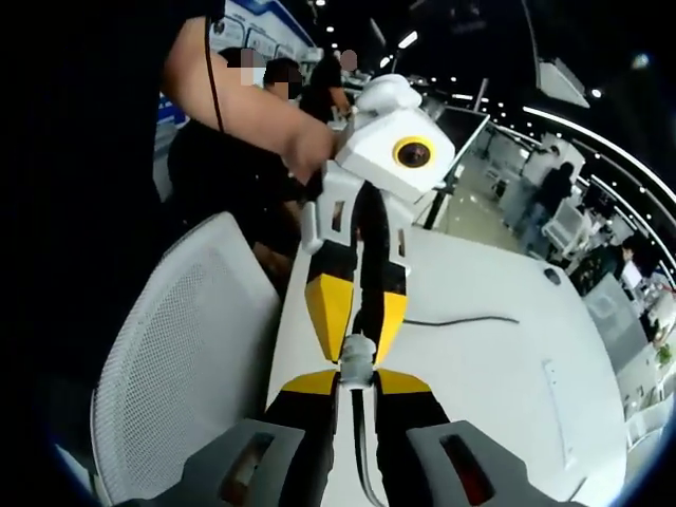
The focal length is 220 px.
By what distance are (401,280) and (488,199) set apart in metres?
4.486

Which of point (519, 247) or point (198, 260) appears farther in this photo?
point (519, 247)

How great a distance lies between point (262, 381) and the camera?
0.274m

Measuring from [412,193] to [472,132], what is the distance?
46.6 cm

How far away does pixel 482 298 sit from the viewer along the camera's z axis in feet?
1.513

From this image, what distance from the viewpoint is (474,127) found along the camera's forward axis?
0.418 metres

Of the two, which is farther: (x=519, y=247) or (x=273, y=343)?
(x=519, y=247)

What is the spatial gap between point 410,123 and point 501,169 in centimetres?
471.7

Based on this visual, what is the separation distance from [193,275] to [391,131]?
0.261 m

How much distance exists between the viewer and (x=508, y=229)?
2841 mm

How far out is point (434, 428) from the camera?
0.051 metres

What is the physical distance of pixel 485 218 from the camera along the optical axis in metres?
2.863

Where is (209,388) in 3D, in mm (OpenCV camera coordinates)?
(-174, 158, 209)

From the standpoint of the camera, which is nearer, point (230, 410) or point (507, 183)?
point (230, 410)

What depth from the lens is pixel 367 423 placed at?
23.9 centimetres

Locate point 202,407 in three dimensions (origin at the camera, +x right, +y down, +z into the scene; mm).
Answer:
(-176, 175, 185)

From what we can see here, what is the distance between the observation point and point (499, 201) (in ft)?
10.982
